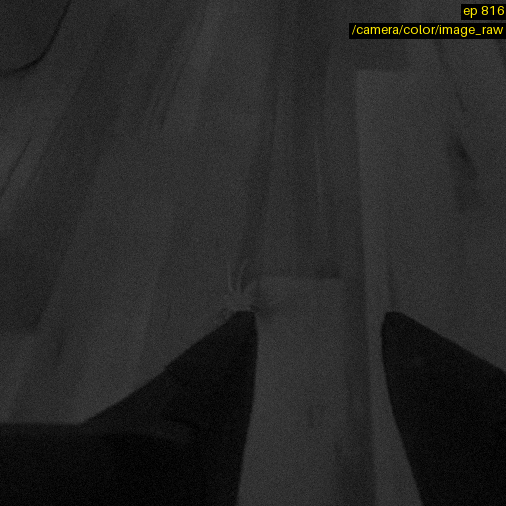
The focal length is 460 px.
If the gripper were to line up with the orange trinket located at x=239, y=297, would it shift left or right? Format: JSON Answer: {"value": "left"}
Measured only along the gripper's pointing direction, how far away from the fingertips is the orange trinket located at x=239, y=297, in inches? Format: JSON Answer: {"value_in": 3.0}
